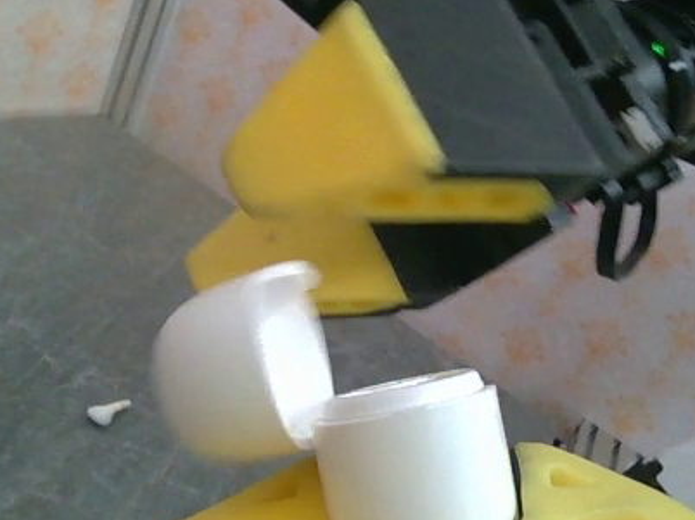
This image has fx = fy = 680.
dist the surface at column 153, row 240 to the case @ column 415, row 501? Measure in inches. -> 27.0 inches
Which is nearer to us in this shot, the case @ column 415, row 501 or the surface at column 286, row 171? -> the case @ column 415, row 501
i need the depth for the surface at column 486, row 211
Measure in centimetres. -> 13.8 centimetres
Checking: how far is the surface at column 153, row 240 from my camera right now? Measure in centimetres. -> 71.8 centimetres
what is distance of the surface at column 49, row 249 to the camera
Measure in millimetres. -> 636 millimetres
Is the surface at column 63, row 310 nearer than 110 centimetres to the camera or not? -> yes
